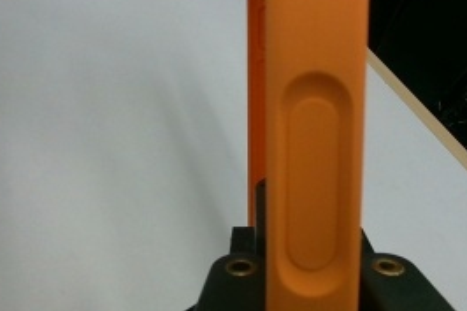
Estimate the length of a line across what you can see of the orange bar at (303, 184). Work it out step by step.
Actual size ≈ 1.3 cm
Edge pixels: (267, 184), (360, 184)
Size in the image = 360 − 267 = 93 px
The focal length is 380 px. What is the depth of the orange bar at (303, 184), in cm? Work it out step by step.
Depth = focal length × actual size / size in the image = 380 × 1.3 / 93 = 5.3 cm
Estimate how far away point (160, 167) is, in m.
0.245
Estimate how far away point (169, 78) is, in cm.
31.5
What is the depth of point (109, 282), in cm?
18.3
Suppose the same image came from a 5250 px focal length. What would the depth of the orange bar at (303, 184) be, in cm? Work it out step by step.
Depth = focal length × actual size / size in the image = 5250 × 1.3 / 93 = 73.4 cm
